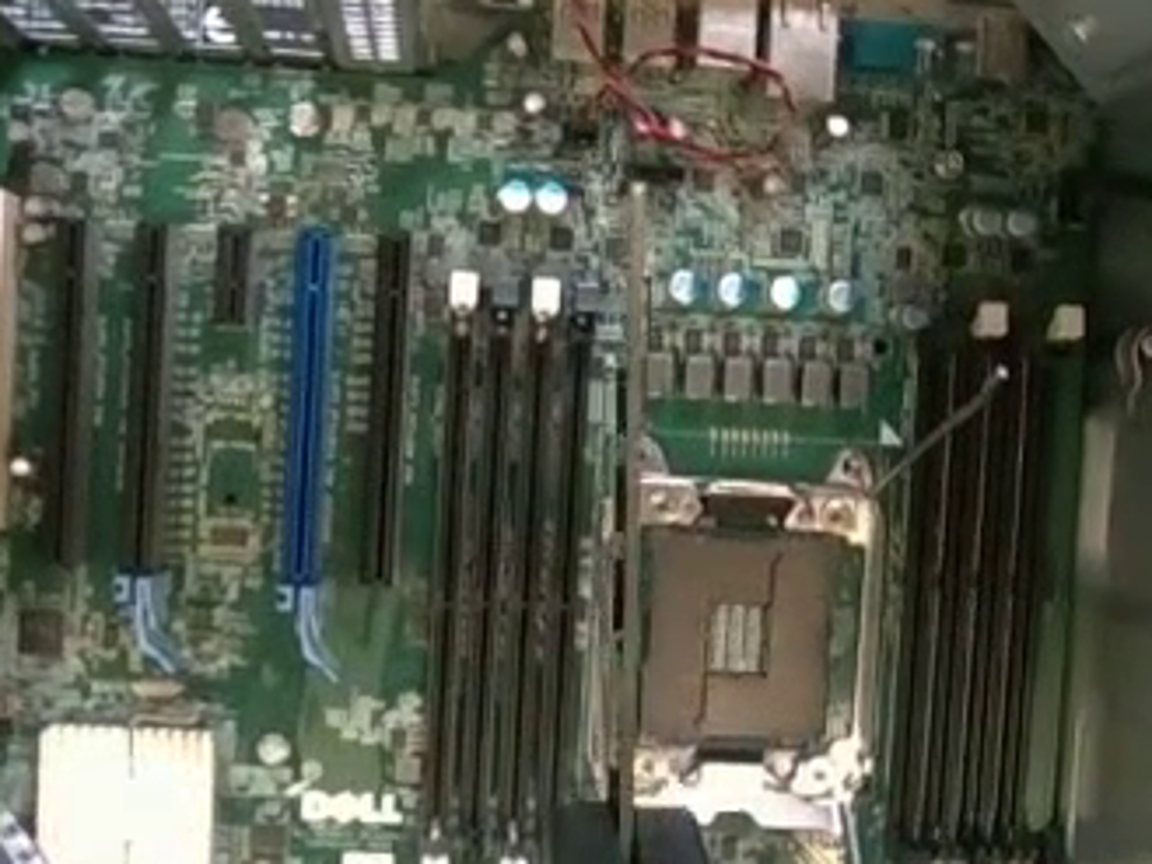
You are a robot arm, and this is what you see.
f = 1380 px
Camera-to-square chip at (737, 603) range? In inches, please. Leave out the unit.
15
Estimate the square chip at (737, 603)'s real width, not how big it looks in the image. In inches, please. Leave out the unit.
2
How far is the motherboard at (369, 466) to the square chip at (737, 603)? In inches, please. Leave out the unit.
4
